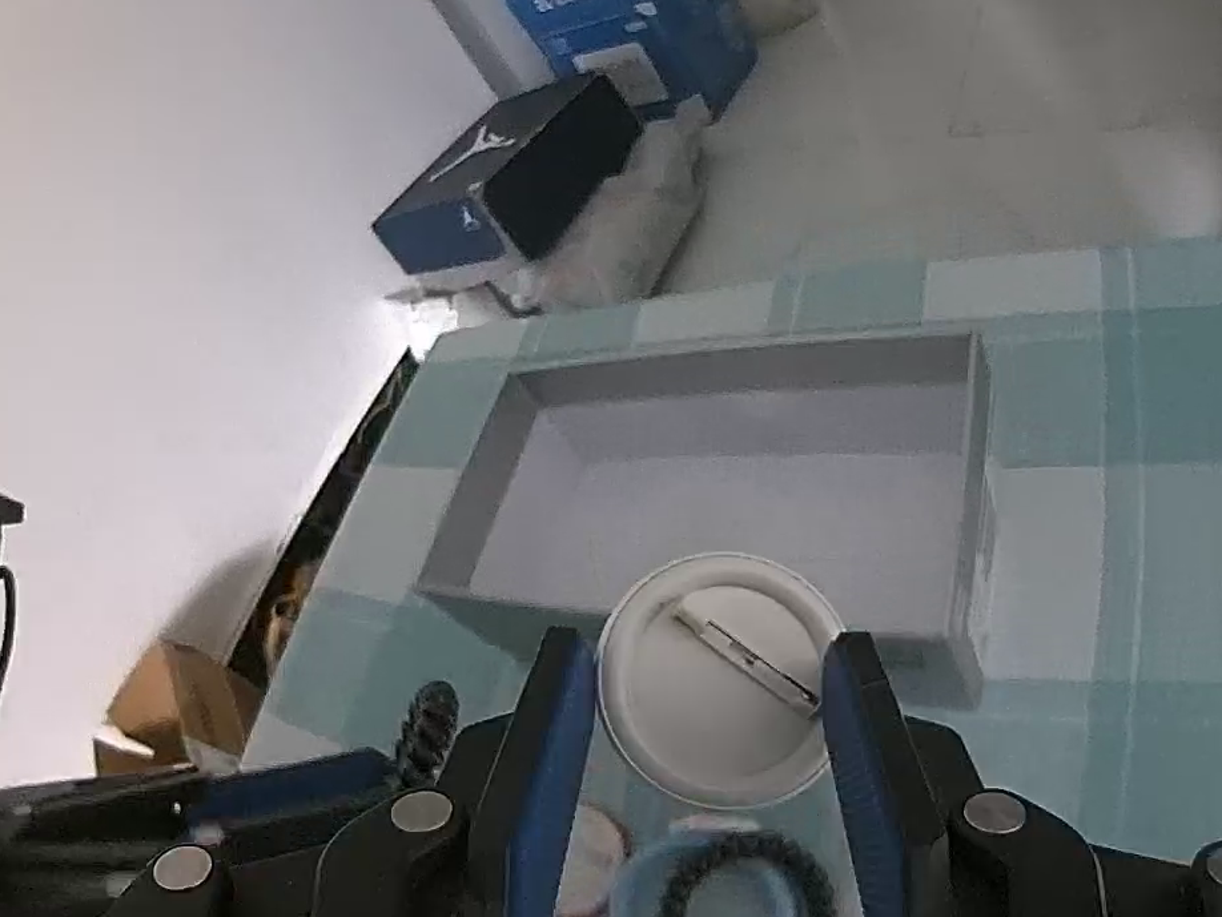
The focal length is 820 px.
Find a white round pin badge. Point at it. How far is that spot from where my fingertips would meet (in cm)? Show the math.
Where the fingertips would meet: pixel (719, 665), depth ≈ 12.9 cm
White round pin badge: pixel (724, 683), depth ≈ 12.4 cm
Ahead = object depth - fingertip depth = 12.4 - 12.9 = -0.5 cm
Right of the fingertips ≈ 0.1 cm
Down from the fingertips ≈ 0.2 cm
Straight-line distance = √(ahead² + right² + down²) = √((-0.5)² + 0.1² + 0.2²) = 0.5 cm
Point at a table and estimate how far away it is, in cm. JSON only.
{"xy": [1157, 477], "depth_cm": 24.3}
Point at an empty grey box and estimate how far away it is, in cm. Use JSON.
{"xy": [731, 450], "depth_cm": 31.9}
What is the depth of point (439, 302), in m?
1.136
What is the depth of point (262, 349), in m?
1.002
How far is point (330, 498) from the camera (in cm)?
108.0
